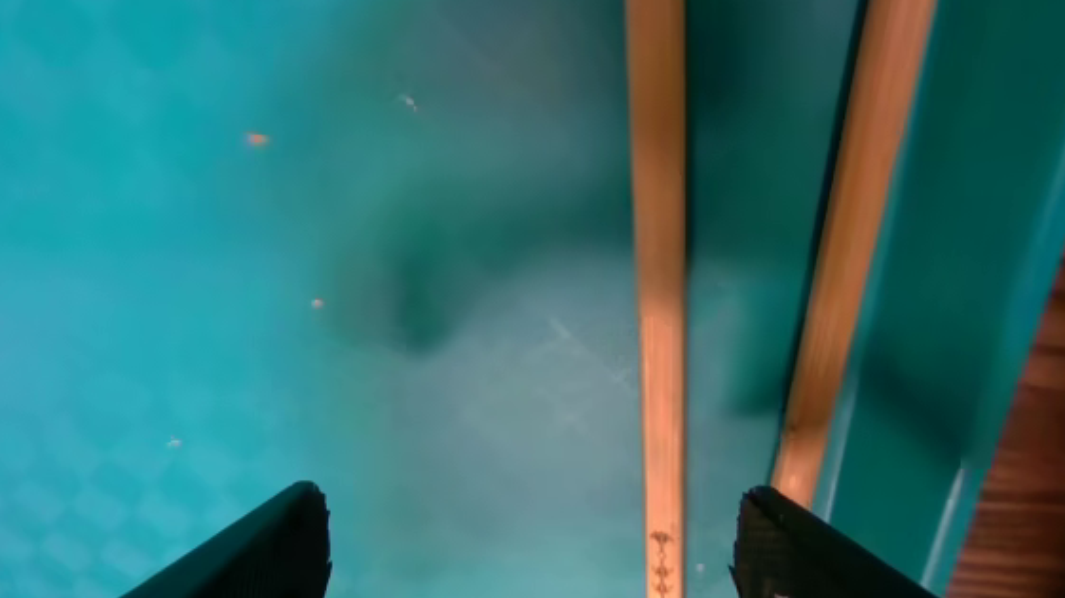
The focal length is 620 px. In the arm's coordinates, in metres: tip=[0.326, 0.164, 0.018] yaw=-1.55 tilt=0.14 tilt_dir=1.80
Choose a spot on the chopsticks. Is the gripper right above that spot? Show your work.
Chopsticks: at (655, 238)
Going straight down, the gripper lands at: (546, 425)
Gap right in the picture: about 0.017 m
Gap up in the picture: about 0.039 m
Picture right, in the arm's axes = (cos(yaw), sin(yaw)) = (cos(-1.55), sin(-1.55)) = (0.021, -1.000)
Picture up, in the arm's axes = (-sin(yaw), cos(yaw)) = (1.000, 0.021)
Move = gap right * picture right + gap up * picture up = 0.017 * (0.021, -1.000) + 0.039 * (1.000, 0.021) = (0.039, -0.016) m
New position = tip + move = (0.326, 0.164) + (0.039, -0.016) = (0.365, 0.148) m
Length of the move = sqrt(0.039^2 + (-0.016)^2) = 0.042 m
Lined up (within 0.02 m)? 0.042 >= 0.02, so no
